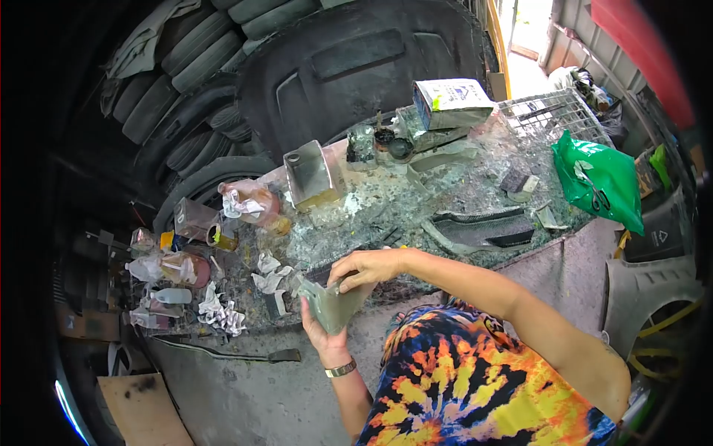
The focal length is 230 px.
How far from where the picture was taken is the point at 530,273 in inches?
48.85

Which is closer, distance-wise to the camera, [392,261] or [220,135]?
[392,261]

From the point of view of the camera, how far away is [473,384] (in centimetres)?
19.4

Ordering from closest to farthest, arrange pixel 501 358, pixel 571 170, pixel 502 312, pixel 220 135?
pixel 501 358 → pixel 502 312 → pixel 571 170 → pixel 220 135

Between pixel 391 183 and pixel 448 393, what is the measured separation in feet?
2.355

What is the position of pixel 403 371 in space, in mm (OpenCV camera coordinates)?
(62, 228, 306)

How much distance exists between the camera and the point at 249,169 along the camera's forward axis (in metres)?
1.599

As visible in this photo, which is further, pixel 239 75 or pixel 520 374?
pixel 239 75

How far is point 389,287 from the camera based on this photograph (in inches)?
28.16

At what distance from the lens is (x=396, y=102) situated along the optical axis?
1447mm

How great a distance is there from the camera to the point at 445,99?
60.7cm

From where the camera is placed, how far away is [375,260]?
14.29 inches

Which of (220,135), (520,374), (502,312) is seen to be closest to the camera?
(520,374)

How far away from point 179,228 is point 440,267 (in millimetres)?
1053

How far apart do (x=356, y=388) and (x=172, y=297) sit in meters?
1.125

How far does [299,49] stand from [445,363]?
1553mm

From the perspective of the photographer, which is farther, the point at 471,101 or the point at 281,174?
the point at 281,174

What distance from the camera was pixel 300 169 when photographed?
0.934 metres

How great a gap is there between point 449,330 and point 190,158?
2344 mm

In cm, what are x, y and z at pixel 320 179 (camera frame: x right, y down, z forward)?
(-17.9, -19.7, 91.0)

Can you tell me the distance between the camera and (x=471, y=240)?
634 millimetres

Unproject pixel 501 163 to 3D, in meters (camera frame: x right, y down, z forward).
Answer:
(0.510, -0.239, 0.710)

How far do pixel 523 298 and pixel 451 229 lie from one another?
16.46 inches
